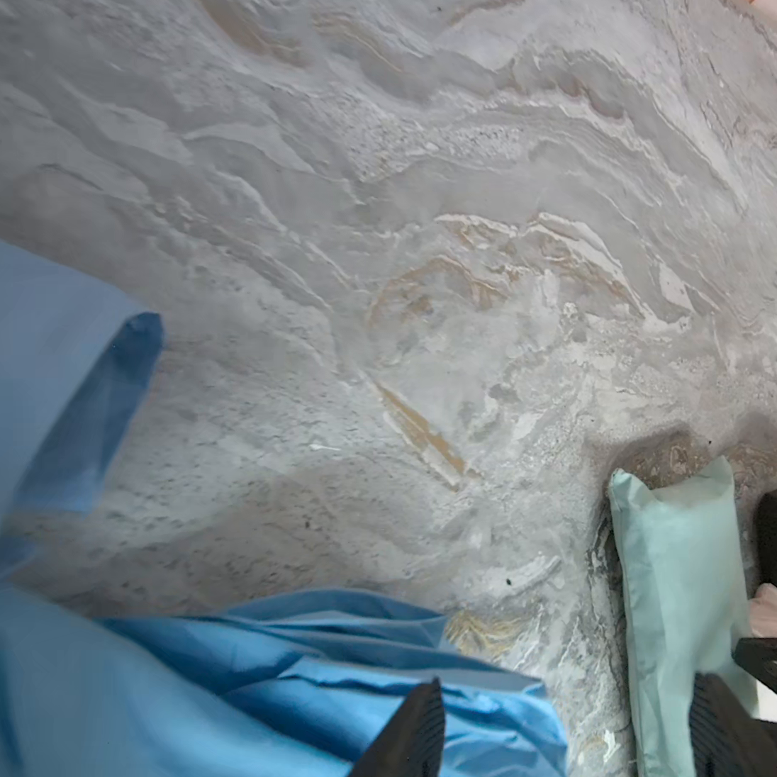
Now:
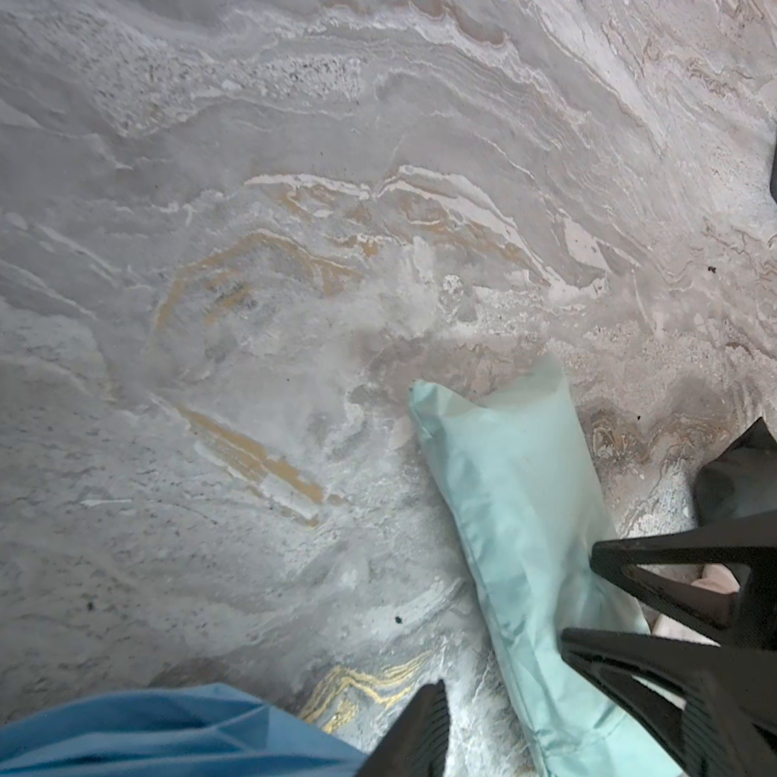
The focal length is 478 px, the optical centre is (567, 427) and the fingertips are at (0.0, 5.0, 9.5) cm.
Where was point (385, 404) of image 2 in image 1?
[513, 401]
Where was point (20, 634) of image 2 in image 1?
[264, 537]
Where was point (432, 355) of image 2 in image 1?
[550, 366]
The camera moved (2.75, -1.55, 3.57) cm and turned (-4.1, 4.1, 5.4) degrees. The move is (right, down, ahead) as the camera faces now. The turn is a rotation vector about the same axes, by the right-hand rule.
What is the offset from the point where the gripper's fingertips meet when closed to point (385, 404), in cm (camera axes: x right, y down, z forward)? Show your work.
In image 1: (513, 401)
Lens distortion: small
With the camera's turn undone = (513, 401) rotated by (4.1, -4.1, -5.4) degrees = (474, 373)
Disparity in x = 474 - 385 = 89 px
Pixels from centre = 474 - 567 = -93 px
Depth = (focal length · move right - pixels from centre · move ahead) / disparity = (478 · 2.75 - (-93) · 3.57) / 89 = (1314.5 - (-332.01)) / 89 = 1646.51 / 89 = 18.5 cm
Right of the camera = (x - centre x) · depth / focal length = (385 - 567) · 18.5 / 478 = -7.0 cm
Down from the camera = (y - centre y) · depth / focal length = (404 - 427) · 18.5 / 478 = -0.9 cm
From the fingertips = (right, down, depth) - fingertips = (-7.0, -0.9, 18.5) - (0.0, 5.0, 9.5) = (-7.0, -5.9, 9.0) cm
If I closed now, would that point be between the fingertips? no
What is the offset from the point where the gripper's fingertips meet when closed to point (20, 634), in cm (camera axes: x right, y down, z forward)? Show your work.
In image 1: (264, 537)
Lens distortion: small
With the camera's turn undone = (264, 537) rotated by (4.1, -4.1, -5.4) degrees = (230, 536)
Disparity in x = 230 - 20 = 210 px
Pixels from centre = 230 - 567 = -337 px
Depth = (focal length · move right - pixels from centre · move ahead) / disparity = (478 · 2.75 - (-337) · 3.57) / 210 = (1314.5 - (-1203.09)) / 210 = 2517.59 / 210 = 12.0 cm
Right of the camera ≈ -13.8 cm
Down from the camera ≈ 4.9 cm
From the fingertips = (right, down, depth) - fingertips = (-13.8, 4.9, 12.0) - (0.0, 5.0, 9.5) = (-13.8, -0.1, 2.5) cm
If I closed now, would that point be between the fingertips? no
